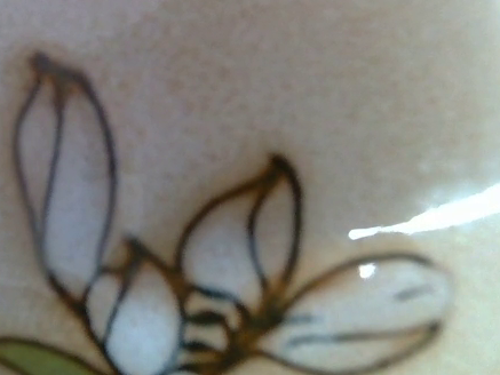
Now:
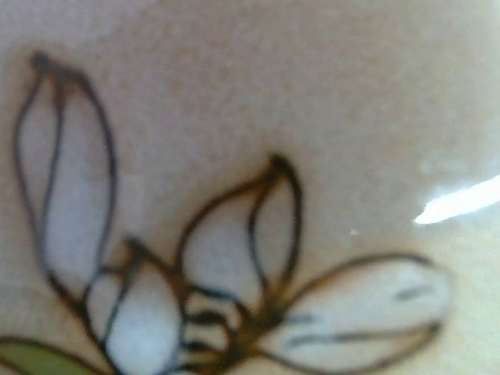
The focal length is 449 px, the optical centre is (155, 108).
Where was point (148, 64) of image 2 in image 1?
[147, 64]
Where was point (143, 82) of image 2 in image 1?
[142, 83]
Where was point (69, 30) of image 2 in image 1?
[67, 28]
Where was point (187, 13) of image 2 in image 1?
[187, 12]
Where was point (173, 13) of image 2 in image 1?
[173, 12]
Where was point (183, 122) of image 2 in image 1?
[182, 124]
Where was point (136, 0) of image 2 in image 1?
out of view
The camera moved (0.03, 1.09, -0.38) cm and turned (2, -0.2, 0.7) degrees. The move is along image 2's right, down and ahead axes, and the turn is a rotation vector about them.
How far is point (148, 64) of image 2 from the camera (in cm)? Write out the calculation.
In image 1: (147, 64)
Lens distortion: small
With the camera's turn undone = (147, 64) rotated by (-2, 0.2, -0.7) degrees = (148, 80)
Disparity in y = 80 - 64 = 16 px
Pixels from centre = 80 - 108 = -28 px
Depth = (focal length * move down - pixels from centre * move ahead) / disparity = (449 * 1.09 - (-28) * (-0.38)) / 16 = (489.41 - 10.64) / 16 = 478.77 / 16 = 29.9 cm
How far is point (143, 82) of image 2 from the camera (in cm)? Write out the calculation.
In image 1: (142, 83)
Lens distortion: small
With the camera's turn undone = (142, 83) rotated by (-2, 0.2, -0.7) degrees = (143, 99)
Disparity in y = 99 - 82 = 17 px
Pixels from centre = 99 - 108 = -9 px
Depth = (focal length * move down - pixels from centre * move ahead) / disparity = (449 * 1.09 - (-9) * (-0.38)) / 17 = (489.41 - 3.42) / 17 = 485.99 / 17 = 28.6 cm
